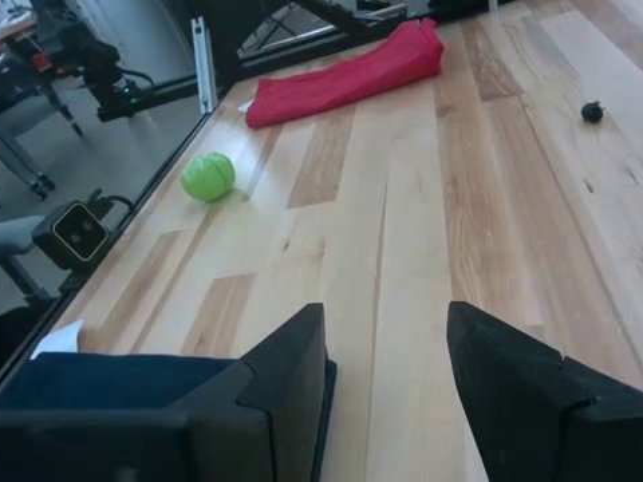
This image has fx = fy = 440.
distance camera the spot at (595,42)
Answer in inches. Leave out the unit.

16.4

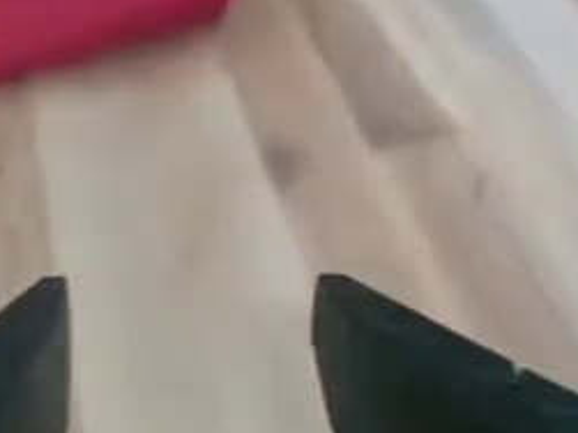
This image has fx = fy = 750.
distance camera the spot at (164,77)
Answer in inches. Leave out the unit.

12.9

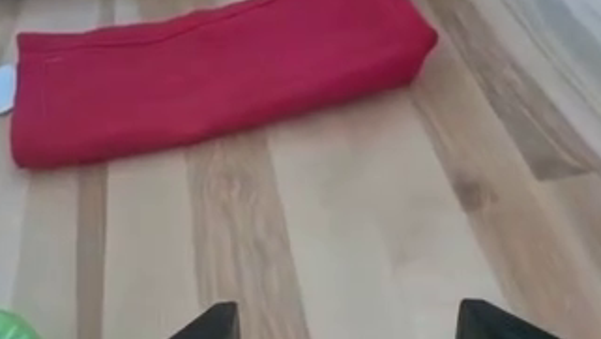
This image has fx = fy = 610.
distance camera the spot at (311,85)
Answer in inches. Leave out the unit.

13.7

